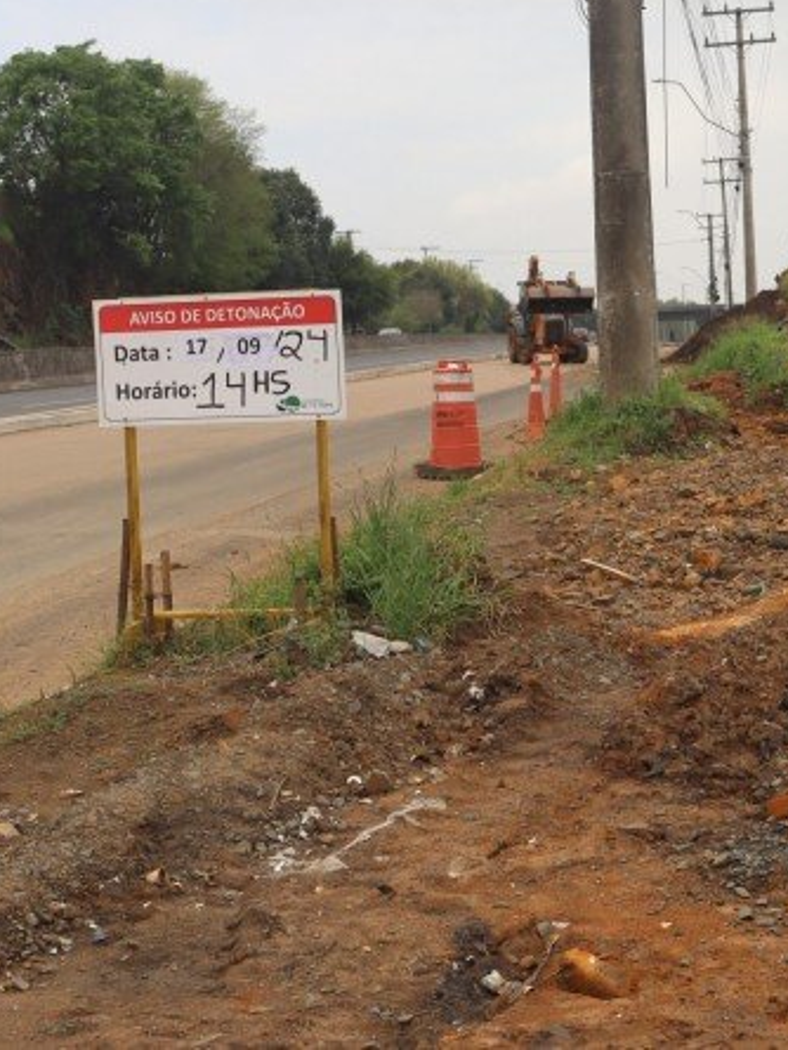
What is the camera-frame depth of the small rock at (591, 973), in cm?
393.0
